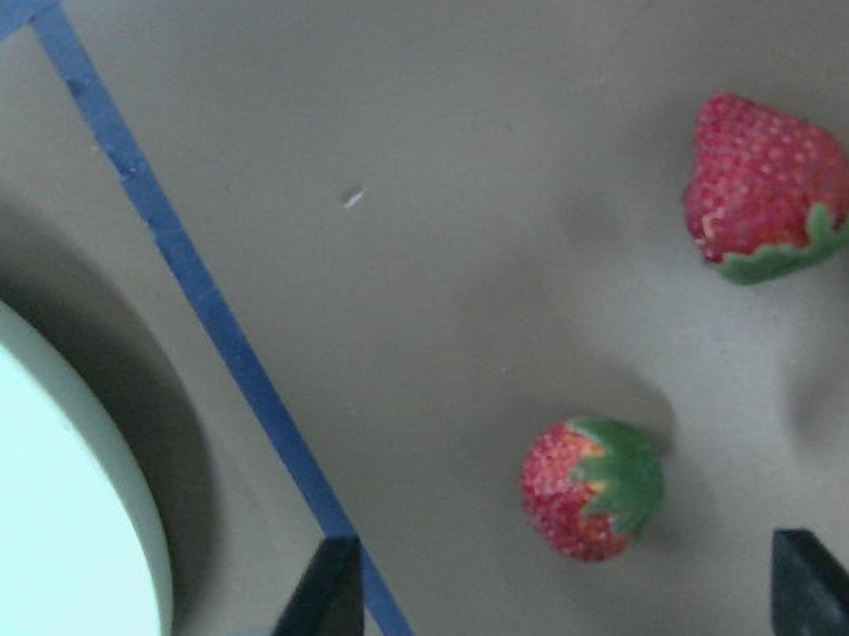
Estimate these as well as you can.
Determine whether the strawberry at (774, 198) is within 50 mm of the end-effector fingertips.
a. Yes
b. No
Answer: b
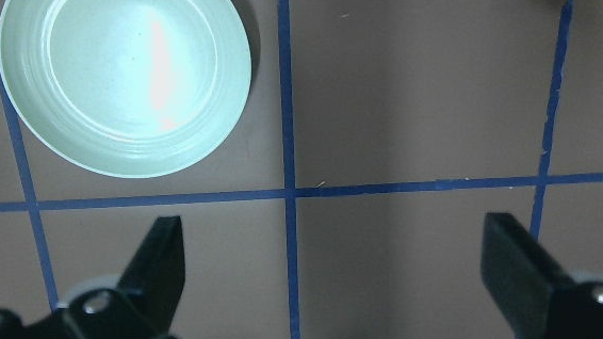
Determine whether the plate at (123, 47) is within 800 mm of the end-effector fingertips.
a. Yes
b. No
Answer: a
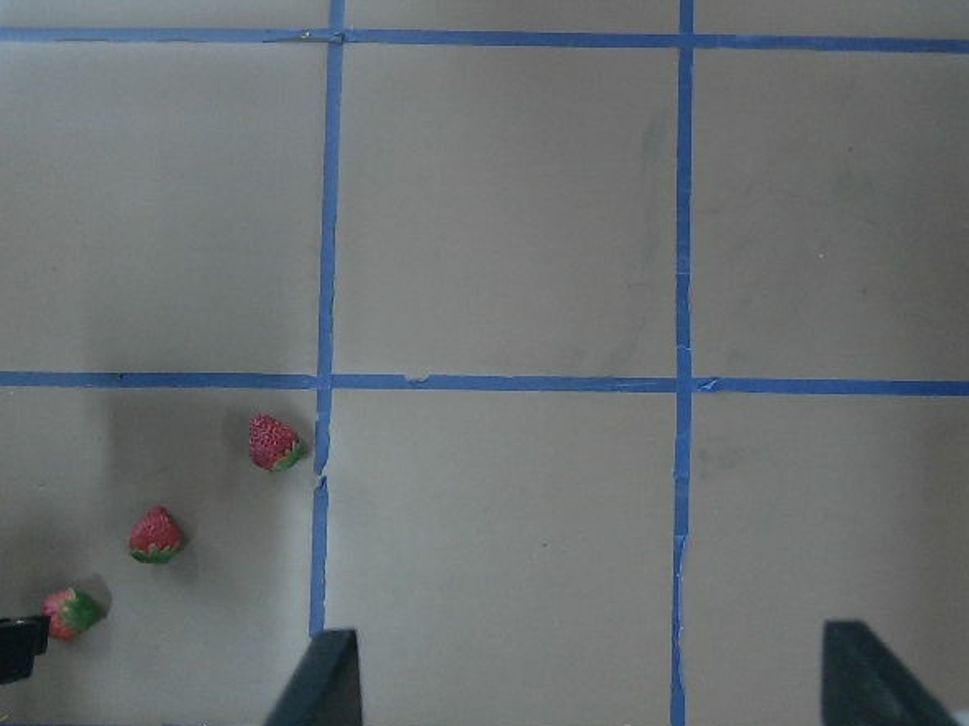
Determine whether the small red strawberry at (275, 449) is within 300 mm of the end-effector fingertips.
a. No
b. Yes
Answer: a
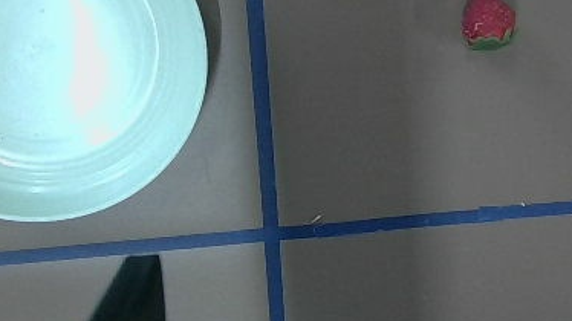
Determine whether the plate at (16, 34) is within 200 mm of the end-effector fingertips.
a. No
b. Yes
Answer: a
